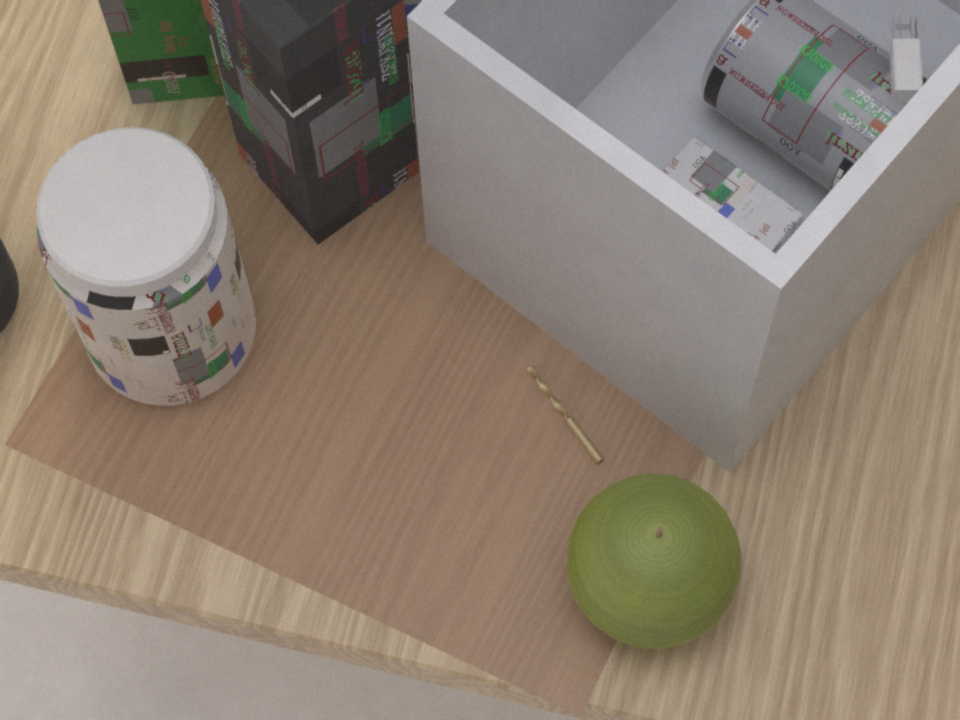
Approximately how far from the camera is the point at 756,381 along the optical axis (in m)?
0.947

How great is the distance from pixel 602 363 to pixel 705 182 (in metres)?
0.109

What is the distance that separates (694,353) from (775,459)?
4.54 inches

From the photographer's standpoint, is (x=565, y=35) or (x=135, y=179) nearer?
(x=135, y=179)

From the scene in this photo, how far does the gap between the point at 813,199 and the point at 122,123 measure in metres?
0.371

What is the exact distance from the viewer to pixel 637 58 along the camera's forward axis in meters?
1.144

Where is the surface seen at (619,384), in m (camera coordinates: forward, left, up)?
(1.068, -0.071, -0.012)

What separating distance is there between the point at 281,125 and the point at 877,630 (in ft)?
1.235

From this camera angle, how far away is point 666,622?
3.170ft

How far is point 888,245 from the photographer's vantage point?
1.009 metres

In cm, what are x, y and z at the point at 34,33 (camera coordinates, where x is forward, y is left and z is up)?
(115.9, 24.4, 17.9)

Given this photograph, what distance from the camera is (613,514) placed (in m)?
0.973

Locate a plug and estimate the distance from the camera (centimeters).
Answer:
[905,58], 104.3 centimeters

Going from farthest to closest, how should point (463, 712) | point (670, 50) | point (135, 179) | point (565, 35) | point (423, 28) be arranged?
point (463, 712) > point (670, 50) > point (565, 35) > point (135, 179) > point (423, 28)

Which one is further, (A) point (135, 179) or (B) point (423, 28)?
(A) point (135, 179)

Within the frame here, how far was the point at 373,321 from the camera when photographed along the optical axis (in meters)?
1.089

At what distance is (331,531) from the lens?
104.6 centimetres

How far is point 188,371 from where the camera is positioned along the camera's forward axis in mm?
1034
